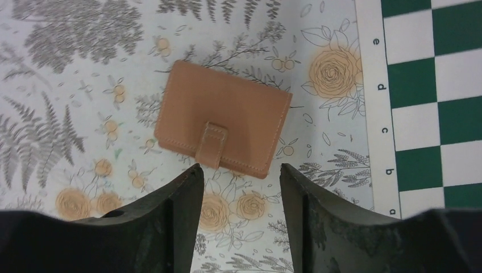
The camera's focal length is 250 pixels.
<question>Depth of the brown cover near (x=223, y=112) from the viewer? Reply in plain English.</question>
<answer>Looking through the camera, the brown cover near (x=223, y=112) is about 20.4 centimeters away.</answer>
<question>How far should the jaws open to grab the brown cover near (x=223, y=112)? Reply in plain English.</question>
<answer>Measured across, the brown cover near (x=223, y=112) comes to 10.2 centimeters.</answer>
